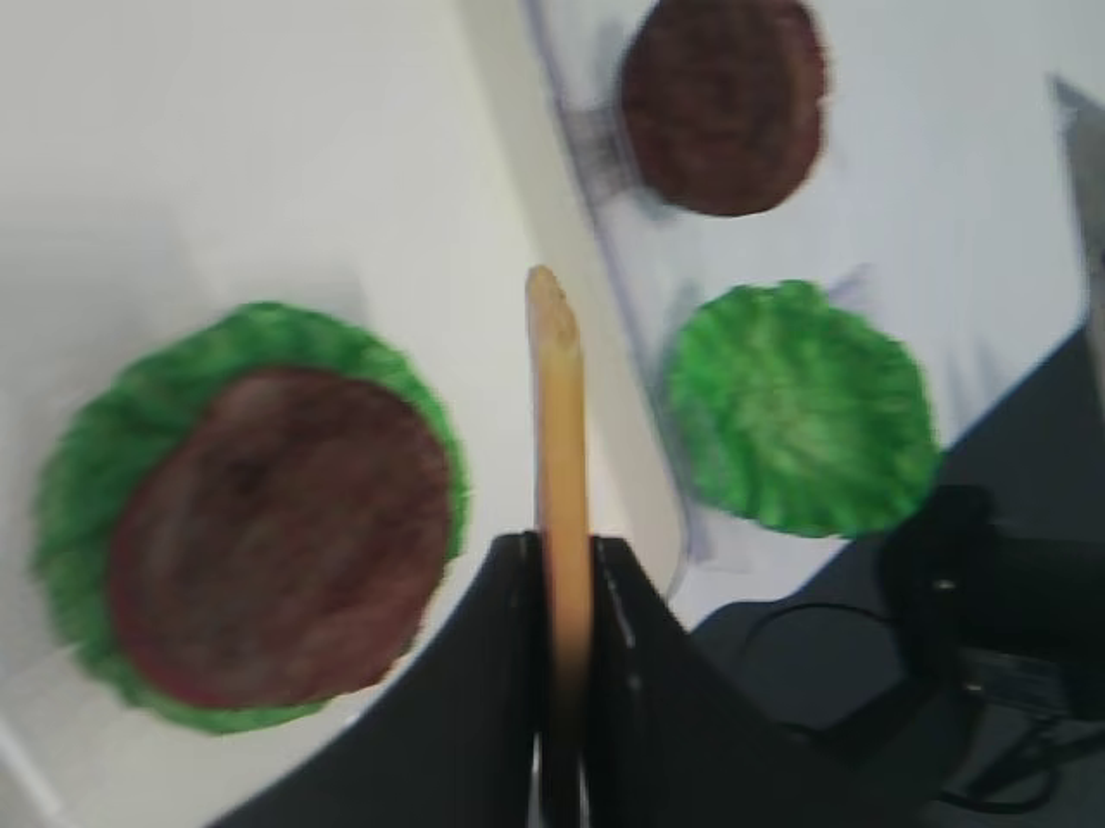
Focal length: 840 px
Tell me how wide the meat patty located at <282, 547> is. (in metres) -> About 0.083 metres.
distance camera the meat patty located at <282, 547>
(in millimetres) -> About 224 millimetres.
